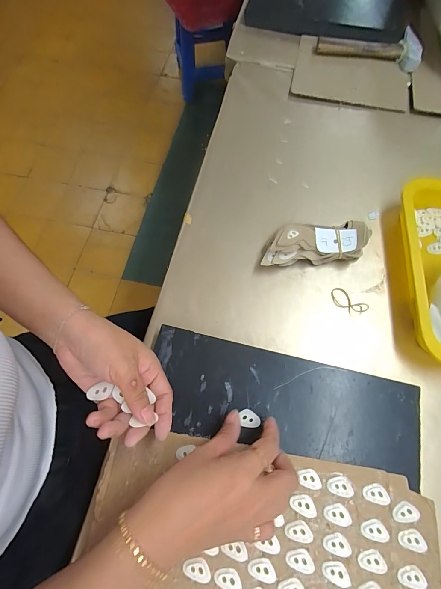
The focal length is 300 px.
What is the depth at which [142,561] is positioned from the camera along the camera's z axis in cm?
21.4

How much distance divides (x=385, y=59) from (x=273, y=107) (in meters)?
0.24

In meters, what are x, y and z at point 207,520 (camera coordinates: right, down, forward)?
(-0.009, 0.169, 0.226)

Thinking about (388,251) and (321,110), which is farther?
(321,110)

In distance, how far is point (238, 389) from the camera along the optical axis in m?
0.34

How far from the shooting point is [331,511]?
29.0cm

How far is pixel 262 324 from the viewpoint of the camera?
388mm

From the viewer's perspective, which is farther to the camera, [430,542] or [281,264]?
[281,264]

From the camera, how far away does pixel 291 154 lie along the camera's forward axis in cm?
49.1

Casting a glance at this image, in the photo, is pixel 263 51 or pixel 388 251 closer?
pixel 388 251

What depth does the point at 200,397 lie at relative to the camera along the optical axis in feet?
1.10

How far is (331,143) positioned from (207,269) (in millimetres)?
300

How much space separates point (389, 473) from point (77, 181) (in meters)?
1.45

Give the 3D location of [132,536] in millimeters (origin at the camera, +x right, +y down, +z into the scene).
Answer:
(-64, 175, 219)

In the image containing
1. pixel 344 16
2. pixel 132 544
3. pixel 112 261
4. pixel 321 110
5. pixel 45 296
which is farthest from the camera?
pixel 112 261

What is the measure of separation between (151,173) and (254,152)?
1027 millimetres

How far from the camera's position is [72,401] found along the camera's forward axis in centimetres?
36.2

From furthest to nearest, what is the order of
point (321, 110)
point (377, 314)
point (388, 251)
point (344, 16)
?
1. point (344, 16)
2. point (321, 110)
3. point (388, 251)
4. point (377, 314)

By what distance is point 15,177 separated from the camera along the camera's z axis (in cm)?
137.0

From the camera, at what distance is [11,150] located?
1450 millimetres

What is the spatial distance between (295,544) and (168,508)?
0.467 feet

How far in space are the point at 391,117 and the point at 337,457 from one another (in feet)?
1.79

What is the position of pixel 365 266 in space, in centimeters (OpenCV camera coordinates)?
(19.7, -3.9, 41.3)
